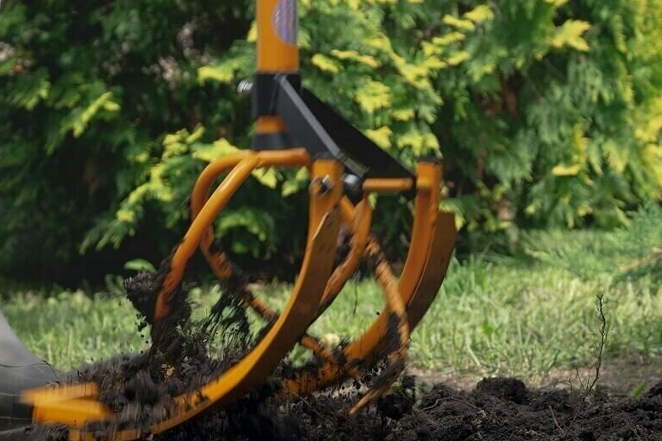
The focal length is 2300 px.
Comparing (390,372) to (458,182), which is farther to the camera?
(458,182)

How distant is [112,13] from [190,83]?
42cm

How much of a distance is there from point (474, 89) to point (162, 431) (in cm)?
659

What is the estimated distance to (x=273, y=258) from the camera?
10.2 metres

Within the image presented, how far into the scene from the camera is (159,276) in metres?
3.58

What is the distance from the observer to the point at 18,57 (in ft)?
31.0

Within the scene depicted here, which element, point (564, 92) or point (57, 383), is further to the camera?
point (564, 92)

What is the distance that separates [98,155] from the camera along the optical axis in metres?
9.70

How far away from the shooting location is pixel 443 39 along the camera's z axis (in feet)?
30.5

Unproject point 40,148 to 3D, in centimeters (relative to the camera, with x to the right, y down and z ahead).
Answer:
(-124, -30, 977)

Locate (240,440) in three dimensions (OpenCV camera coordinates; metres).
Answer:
(-0.14, 0.34, 3.51)

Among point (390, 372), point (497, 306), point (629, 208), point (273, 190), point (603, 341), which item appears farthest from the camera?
point (629, 208)

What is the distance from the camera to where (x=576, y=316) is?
6.54m

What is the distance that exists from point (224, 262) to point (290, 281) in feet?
18.9

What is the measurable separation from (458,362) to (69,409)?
2419 mm

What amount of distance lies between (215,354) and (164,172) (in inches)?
213

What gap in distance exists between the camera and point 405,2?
9368 mm

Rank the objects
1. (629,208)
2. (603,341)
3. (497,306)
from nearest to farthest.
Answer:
(603,341), (497,306), (629,208)

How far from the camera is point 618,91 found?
32.6ft

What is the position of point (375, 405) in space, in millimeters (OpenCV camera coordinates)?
(81, 339, 4222)

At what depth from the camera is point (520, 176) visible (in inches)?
383

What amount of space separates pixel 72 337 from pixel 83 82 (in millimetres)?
2733

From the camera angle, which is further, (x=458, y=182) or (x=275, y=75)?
(x=458, y=182)
